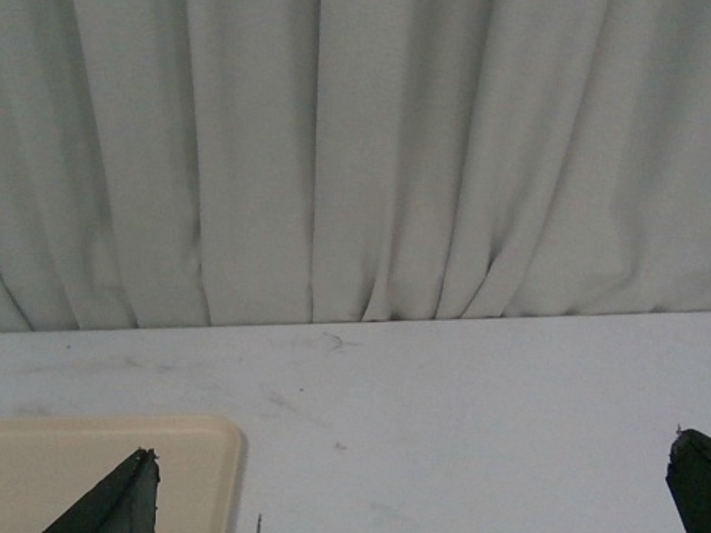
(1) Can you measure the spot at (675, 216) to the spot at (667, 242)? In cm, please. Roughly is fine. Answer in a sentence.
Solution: From the spot at (675, 216) to the spot at (667, 242) it is 3cm.
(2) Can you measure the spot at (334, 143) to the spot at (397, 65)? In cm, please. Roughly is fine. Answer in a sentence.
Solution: From the spot at (334, 143) to the spot at (397, 65) it is 7cm.
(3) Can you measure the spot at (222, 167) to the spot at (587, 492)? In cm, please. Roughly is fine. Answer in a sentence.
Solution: From the spot at (222, 167) to the spot at (587, 492) it is 36cm.
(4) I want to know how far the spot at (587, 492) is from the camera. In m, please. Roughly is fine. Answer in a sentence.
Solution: The distance between the lens and the spot at (587, 492) is 0.42m.
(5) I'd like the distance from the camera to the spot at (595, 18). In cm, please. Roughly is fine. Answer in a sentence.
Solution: The spot at (595, 18) has a depth from the camera of 46cm.
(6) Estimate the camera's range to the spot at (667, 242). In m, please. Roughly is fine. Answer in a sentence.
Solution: From the viewpoint of this photo, the spot at (667, 242) is 0.58m away.
